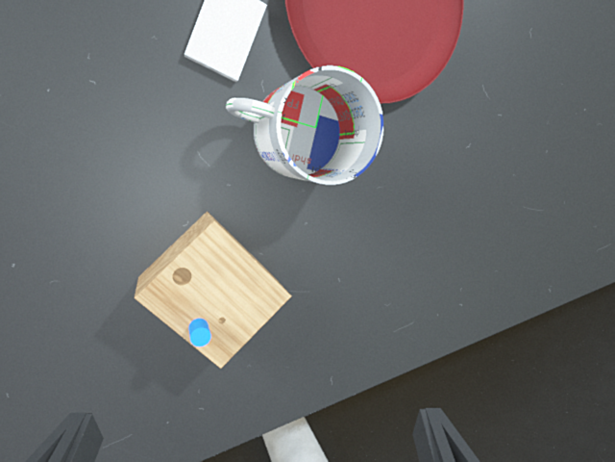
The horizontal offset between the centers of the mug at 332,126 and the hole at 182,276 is 167 mm.
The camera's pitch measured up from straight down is 21°.
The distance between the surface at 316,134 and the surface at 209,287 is 181 mm.
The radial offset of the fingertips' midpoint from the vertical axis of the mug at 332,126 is 144 mm.
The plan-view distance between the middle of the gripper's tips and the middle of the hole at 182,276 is 24 mm.
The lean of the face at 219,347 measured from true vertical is 90°.
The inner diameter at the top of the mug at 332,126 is 85 mm.
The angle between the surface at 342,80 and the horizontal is 90°.
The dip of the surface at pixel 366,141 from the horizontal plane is 90°.
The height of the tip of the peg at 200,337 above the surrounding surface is 20 mm.
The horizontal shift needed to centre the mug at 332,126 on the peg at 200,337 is 195 mm.
